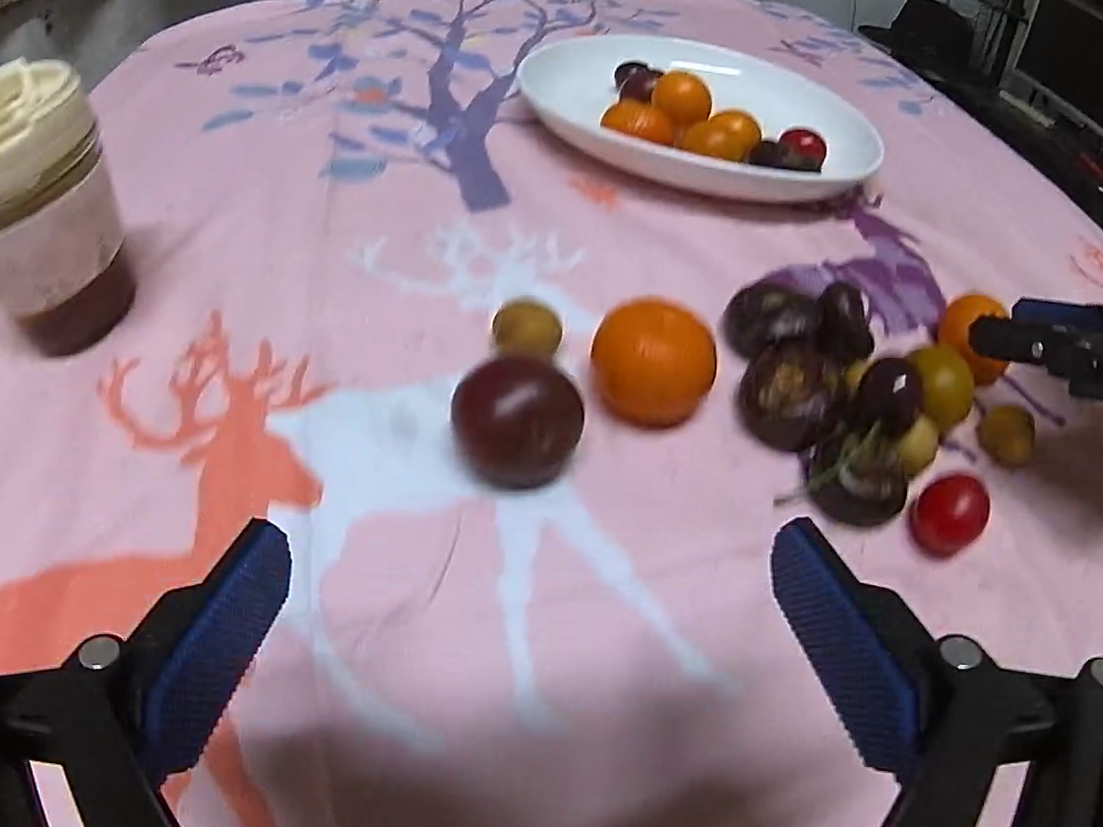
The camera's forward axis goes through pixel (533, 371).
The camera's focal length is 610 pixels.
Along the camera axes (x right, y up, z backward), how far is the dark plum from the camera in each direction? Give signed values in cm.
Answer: -0.3, -1.7, -17.7
